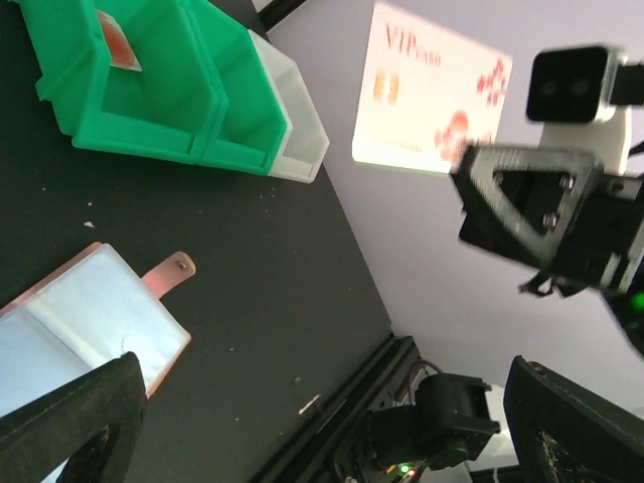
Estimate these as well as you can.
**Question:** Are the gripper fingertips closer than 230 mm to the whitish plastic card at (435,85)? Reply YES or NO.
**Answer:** YES.

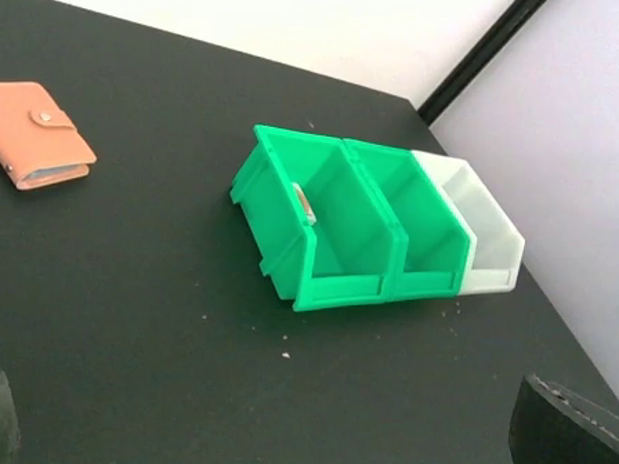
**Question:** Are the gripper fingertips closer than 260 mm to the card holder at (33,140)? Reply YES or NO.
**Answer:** NO.

